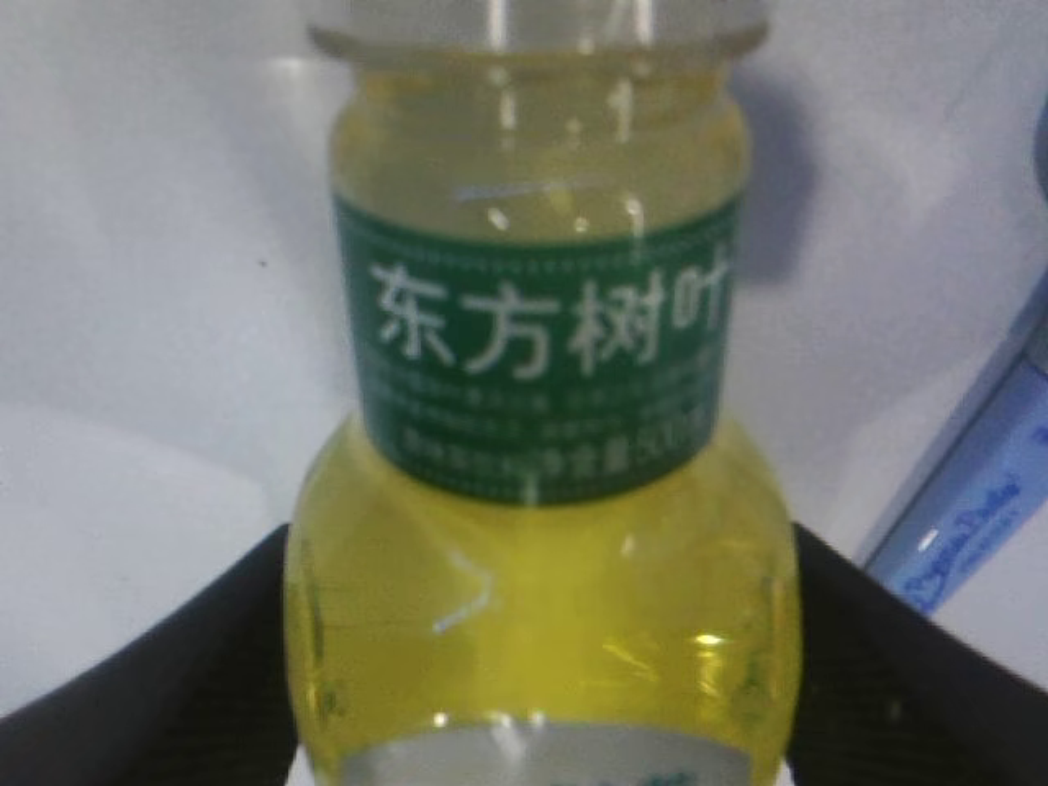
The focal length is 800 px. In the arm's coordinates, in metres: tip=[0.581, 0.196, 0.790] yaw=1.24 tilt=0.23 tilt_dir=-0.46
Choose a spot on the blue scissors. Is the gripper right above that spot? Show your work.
Blue scissors: pixel (981, 492)
Going straight down, the gripper lands at: (543, 462)
Offset right in the picture ≈ 0.072 m
Offset up in the picture ≈ 0.002 m
Picture right, in the arm's axes = (cos(yaw), sin(yaw)) = (cos(1.24), sin(1.24)) = (0.325, 0.946)
Picture up, in the arm's axes = (-sin(yaw), cos(yaw)) = (-0.946, 0.325)
Move = offset right × picture right + offset up × picture up = 0.072 × (0.325, 0.946) + 0.002 × (-0.946, 0.325) = (0.022, 0.069) m
Target = tip + move = (0.581, 0.196) + (0.022, 0.069) = (0.603, 0.265) m
Distance to move = √(0.022² + 0.069²) = 0.072 m
Lined up (within 0.02 m)? 0.072 ≥ 0.02, so no
